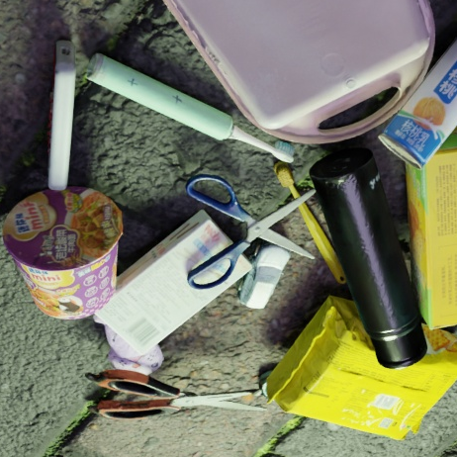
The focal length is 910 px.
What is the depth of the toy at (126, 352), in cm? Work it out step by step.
Edges: (106, 338), (163, 360)
Actual size across the line of sight ≈ 7.0 cm
Size in the image = √((163 − 106)² + (360 − 338)²) = 61 px
Distance = focal length × actual size / size in the image = 910 × 7.0 / 61 = 104.4 cm
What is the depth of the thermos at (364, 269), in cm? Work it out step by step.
Edges: (336, 151), (407, 365)
Actual size across the line of sight ≈ 24.3 cm
Size in the image = √((407 − 336)² + (365 − 151)²) = 225 px
Distance = focal length × actual size / size in the image = 910 × 24.3 / 225 = 98.3 cm
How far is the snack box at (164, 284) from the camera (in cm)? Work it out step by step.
Edges: (111, 330), (228, 236)
Actual size across the line of sight ≈ 16.0 cm
Size in the image = √((228 − 111)² + (330 − 236)²) = 150 px
Distance = focal length × actual size / size in the image = 910 × 16.0 / 150 = 97.1 cm
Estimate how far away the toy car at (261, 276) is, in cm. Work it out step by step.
Edges: (277, 245), (248, 308)
Actual size across the line of sight ≈ 7.6 cm
Size in the image = √((277 − 248)² + (308 − 245)²) = 69 px
Distance = focal length × actual size / size in the image = 910 × 7.6 / 69 = 100.2 cm
